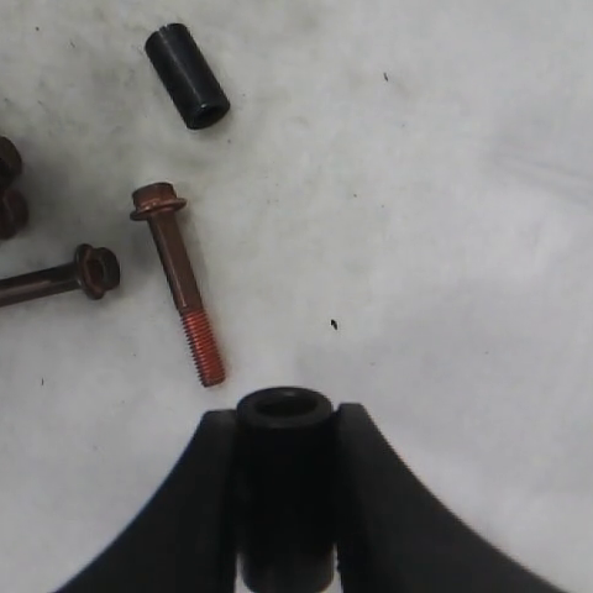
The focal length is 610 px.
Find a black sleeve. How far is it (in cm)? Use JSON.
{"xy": [281, 496], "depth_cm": 10.1}
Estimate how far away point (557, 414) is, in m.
0.20
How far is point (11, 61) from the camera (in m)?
0.22
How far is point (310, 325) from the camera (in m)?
0.21
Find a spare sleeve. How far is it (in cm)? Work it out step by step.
Location: (189, 77)
Edges: (165, 87), (207, 63)
Apparent span = sqrt((207 - 165)^2 + (87 - 63)^2) = 48 px
Physical span: about 1.6 cm
Distance = focal length * physical span / apparent span = 610 * 1.6 / 48 = 20.3 cm
